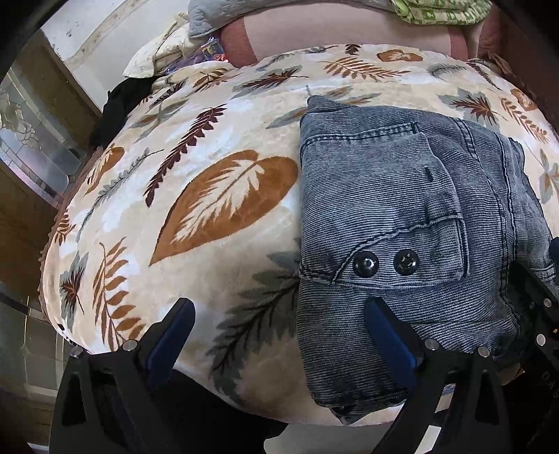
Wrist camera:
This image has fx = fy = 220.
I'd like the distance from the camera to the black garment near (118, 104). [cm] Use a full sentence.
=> The camera sees the black garment near (118, 104) at a depth of 46.0 centimeters.
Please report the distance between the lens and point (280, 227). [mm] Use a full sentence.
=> Point (280, 227) appears at a camera distance of 165 millimeters.
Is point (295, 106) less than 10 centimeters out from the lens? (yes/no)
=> no
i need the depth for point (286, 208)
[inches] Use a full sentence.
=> The estimated depth of point (286, 208) from the camera is 6.8 inches.
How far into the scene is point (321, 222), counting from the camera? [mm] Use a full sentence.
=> The distance from the camera to point (321, 222) is 121 millimeters.
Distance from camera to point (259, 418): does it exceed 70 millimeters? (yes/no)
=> yes
